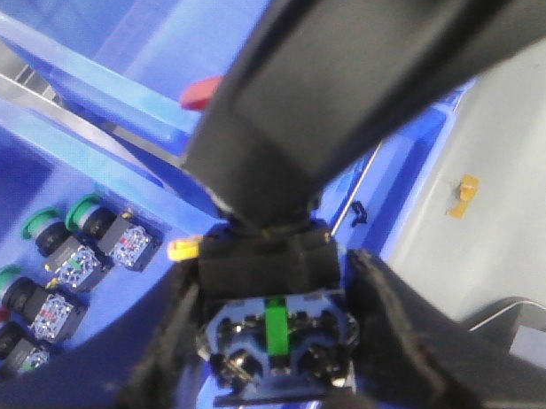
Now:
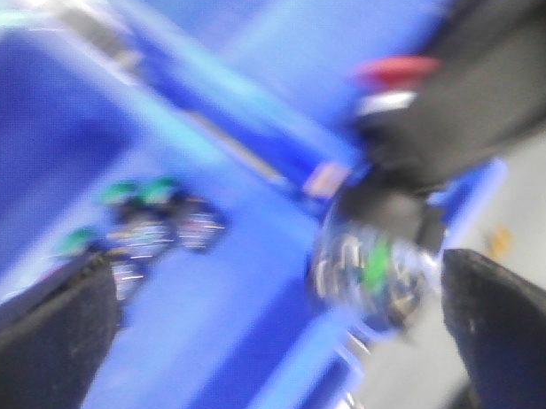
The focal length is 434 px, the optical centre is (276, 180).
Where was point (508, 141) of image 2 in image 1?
moved
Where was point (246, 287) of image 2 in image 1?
hidden
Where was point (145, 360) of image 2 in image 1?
hidden
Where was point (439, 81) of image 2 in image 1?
moved
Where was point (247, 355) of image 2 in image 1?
hidden
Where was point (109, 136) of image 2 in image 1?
[19, 165]
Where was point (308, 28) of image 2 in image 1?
[209, 8]
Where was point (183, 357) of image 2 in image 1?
hidden
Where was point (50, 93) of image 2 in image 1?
out of view
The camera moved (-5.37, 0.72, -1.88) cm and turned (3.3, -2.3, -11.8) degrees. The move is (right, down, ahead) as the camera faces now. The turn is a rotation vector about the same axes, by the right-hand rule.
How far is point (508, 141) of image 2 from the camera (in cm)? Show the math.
Same point in image 1: it moved, so can't triangulate
Estimated depth ≈ 11.9 cm
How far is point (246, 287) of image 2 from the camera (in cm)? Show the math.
Same point in image 1: hidden, so can't triangulate
Estimated depth ≈ 40.3 cm
